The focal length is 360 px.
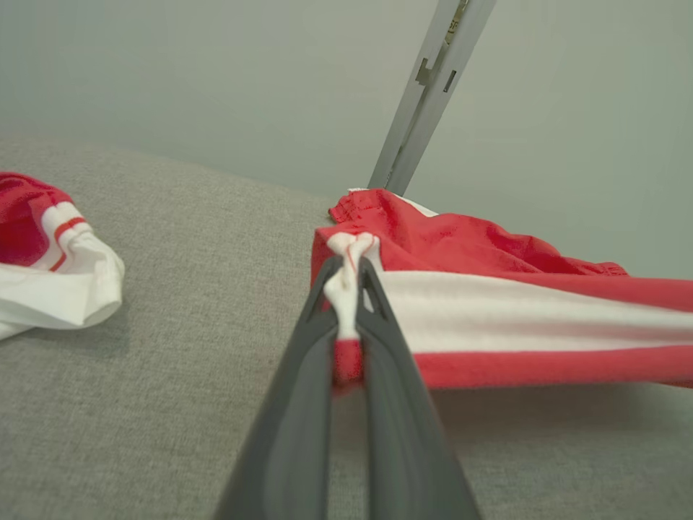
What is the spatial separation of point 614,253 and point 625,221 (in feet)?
0.29

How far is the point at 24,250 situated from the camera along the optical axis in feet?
0.53

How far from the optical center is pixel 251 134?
0.58 metres

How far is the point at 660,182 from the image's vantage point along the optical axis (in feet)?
2.35

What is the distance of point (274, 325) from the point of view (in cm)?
20.4

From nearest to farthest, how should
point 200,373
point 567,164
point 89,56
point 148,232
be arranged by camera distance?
point 200,373
point 148,232
point 89,56
point 567,164

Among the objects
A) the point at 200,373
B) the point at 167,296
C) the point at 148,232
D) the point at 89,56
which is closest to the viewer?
the point at 200,373

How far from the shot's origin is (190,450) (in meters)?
0.14

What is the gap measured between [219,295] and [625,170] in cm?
81.7

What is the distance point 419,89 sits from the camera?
56.9 centimetres

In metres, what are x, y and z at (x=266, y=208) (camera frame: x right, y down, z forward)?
(-0.070, -0.045, 0.304)

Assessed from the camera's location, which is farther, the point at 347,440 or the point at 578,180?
the point at 578,180

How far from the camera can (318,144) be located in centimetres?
60.4

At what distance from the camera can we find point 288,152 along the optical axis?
605mm

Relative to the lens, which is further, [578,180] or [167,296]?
[578,180]

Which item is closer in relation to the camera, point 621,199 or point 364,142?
point 364,142

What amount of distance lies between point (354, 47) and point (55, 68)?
1.470 ft

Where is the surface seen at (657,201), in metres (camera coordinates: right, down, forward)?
(0.662, -0.124, 0.743)

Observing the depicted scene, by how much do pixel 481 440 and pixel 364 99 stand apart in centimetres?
52.1

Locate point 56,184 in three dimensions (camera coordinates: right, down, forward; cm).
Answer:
(-21.2, -5.5, 24.4)

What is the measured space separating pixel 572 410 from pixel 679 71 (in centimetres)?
69.6

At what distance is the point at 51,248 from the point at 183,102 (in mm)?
466

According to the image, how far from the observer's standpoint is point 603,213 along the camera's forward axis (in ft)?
2.47
